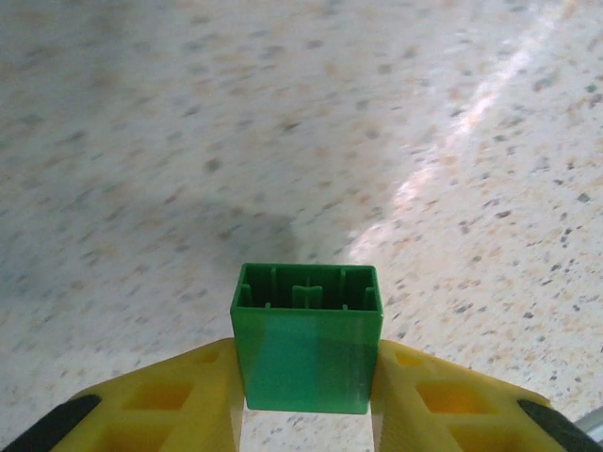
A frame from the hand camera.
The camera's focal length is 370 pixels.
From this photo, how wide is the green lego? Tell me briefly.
Somewhere near 3.3 centimetres.
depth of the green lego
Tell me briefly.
Roughly 8.3 centimetres from the viewpoint.
